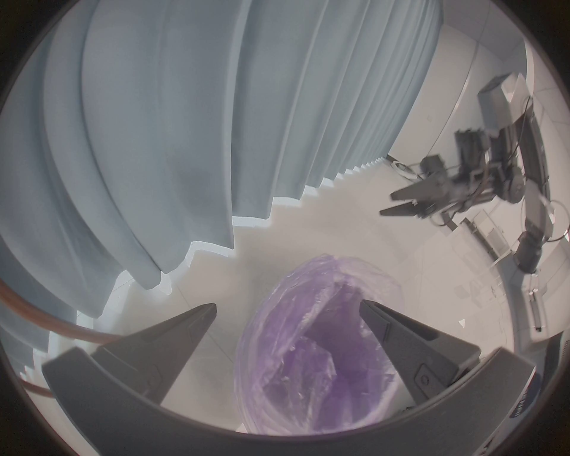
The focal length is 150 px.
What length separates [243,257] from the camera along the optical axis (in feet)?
1.601

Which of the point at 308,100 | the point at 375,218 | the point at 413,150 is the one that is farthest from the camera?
the point at 413,150

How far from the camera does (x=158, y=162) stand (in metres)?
0.221

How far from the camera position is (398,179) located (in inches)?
63.54

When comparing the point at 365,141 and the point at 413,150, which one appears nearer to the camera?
the point at 365,141

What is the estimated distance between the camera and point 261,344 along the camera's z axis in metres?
0.147

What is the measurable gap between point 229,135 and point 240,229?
0.371 m

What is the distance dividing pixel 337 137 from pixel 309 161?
0.203 metres

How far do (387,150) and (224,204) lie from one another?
250.2cm

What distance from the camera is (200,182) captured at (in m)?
0.302

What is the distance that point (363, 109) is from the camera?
1.977 feet

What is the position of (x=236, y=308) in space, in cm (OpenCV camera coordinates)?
(-13.0, 21.9, 37.7)

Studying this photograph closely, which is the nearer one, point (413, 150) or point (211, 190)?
point (211, 190)

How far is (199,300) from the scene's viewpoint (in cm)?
36.4

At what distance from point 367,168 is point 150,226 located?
5.835 ft

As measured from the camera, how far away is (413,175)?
5.767ft

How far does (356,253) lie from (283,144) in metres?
0.509

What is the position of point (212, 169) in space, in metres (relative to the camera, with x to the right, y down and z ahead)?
(-0.141, -0.114, 0.273)

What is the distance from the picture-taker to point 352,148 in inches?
35.64

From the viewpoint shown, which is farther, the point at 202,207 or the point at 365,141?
the point at 365,141

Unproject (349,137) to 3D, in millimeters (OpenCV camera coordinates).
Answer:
(349, -488, 722)

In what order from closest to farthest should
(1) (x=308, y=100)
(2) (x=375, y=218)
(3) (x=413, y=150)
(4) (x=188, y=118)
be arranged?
(4) (x=188, y=118) → (1) (x=308, y=100) → (2) (x=375, y=218) → (3) (x=413, y=150)

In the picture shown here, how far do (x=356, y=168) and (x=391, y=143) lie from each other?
1134 millimetres
